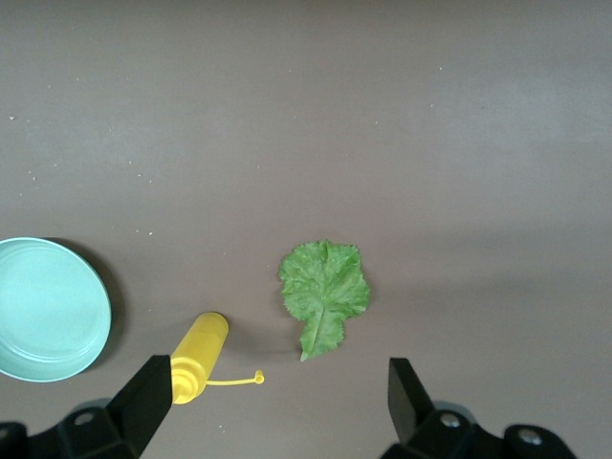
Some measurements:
Q1. Numbering them 1 and 2 from the right in this photo, which gets number 1, the leaf or the yellow squeeze bottle near <194, 358>?
Options: the yellow squeeze bottle | the leaf
A1. the leaf

Q2. Explaining to a person looking back at the camera: is the leaf on their right or left relative to the yellow squeeze bottle near <194, 358>?
Options: right | left
A2. left

